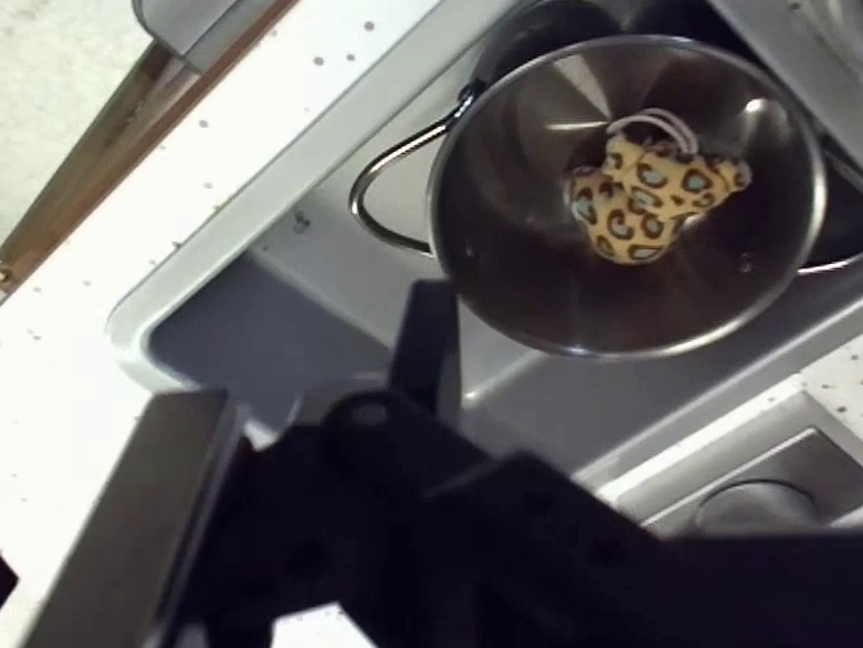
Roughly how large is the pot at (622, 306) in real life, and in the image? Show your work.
Actual span ≈ 12.4 cm
Opposite edges: (432, 196), (825, 196)
Span in pixels = 825 - 432 = 393 px
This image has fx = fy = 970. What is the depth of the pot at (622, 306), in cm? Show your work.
Distance from the camera = focal length × actual span / span in pixels = 970 × 12.4 / 393 = 30.6 cm
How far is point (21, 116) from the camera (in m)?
0.886
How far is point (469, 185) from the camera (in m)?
0.310
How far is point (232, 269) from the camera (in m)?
0.375
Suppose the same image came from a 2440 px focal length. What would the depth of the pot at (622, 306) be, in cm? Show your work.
Distance from the camera = focal length × actual span / span in pixels = 2440 × 12.4 / 393 = 77.0 cm
